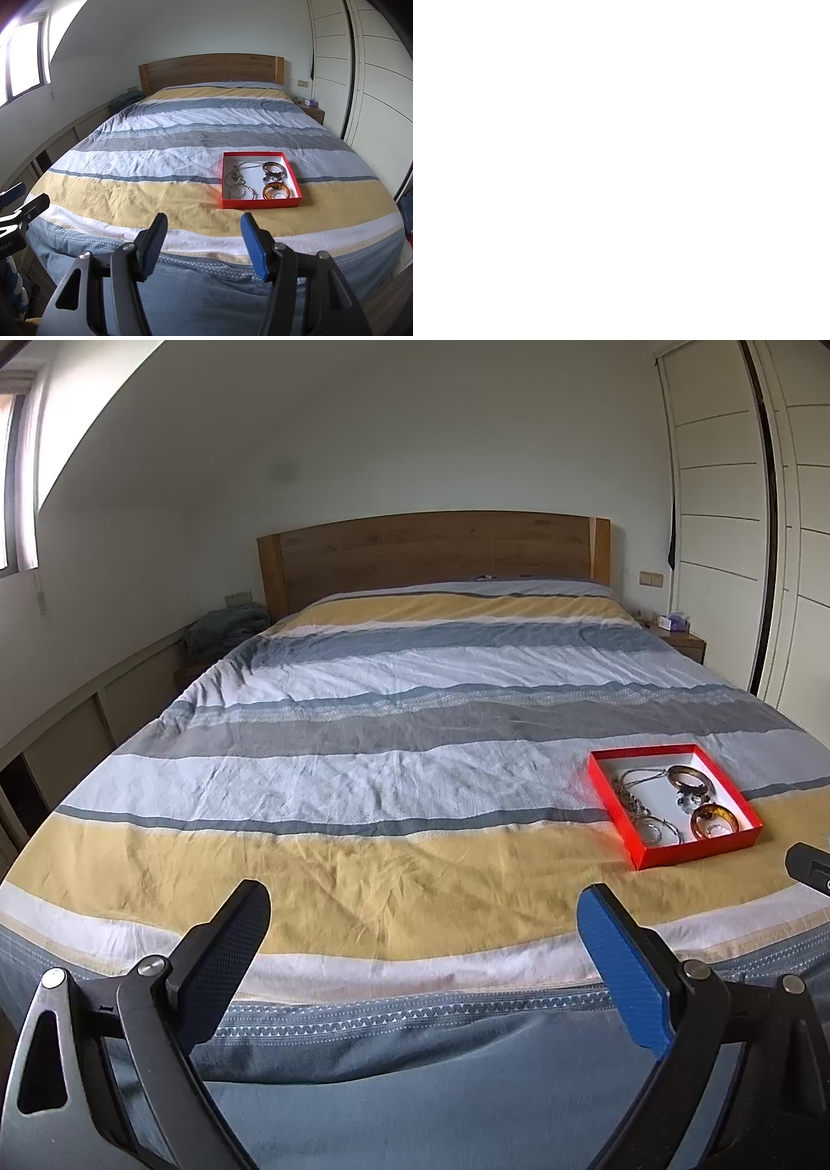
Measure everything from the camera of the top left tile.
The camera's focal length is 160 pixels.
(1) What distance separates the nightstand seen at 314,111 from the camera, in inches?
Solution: It's 57.6in away.
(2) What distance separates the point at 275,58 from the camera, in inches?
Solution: It's 55.4in away.
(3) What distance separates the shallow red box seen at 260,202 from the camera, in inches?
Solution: It's 14.0in away.
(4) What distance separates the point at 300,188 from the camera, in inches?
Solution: It's 15.7in away.
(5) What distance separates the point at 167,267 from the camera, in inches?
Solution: It's 9.4in away.
